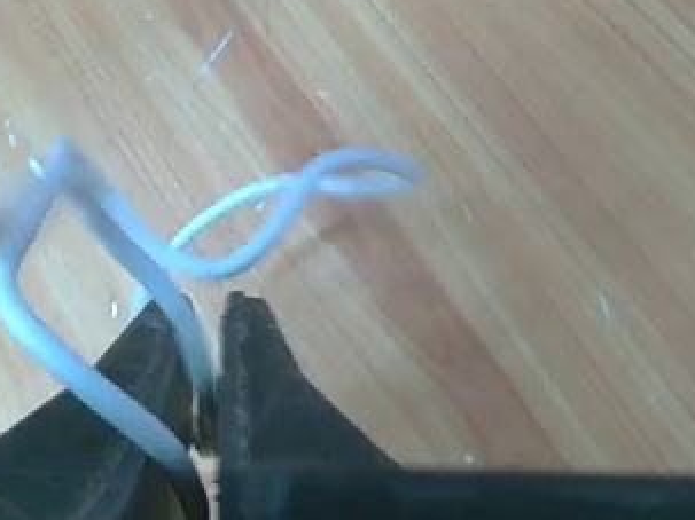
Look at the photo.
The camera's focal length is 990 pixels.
Input: distance the spot at pixel (402,326) and the spot at pixel (661,445)
Report lengths in millimeters. Roughly is fine.
Output: Roughly 54mm.
Input: Find the depth of the spot at pixel (269,381). Report lengths in millimeters. Roughly is fine.
Output: Roughly 106mm.
Input: The spot at pixel (393,360) is how far from the camera? Report lengths in millimeters. Roughly is fine.
Output: Roughly 208mm.
Input: From where the camera is, is the spot at pixel (402,326) the more distant one compared to the spot at pixel (104,502)?
Output: Yes.
